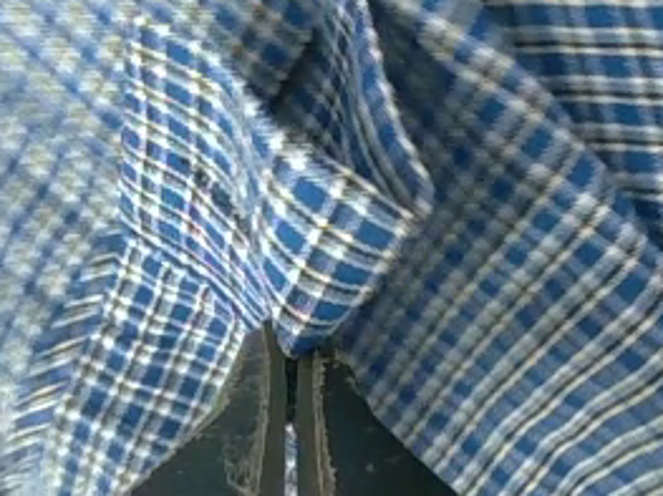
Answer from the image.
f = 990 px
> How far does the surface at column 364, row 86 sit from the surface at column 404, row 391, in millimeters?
63 millimetres
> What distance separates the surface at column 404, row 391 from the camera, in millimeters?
173 millimetres
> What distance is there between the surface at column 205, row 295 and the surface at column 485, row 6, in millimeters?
69 millimetres
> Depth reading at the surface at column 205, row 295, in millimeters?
167 millimetres
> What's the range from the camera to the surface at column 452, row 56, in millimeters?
131 millimetres
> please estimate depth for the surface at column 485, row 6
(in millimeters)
129 millimetres
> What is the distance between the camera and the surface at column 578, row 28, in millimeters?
127 millimetres
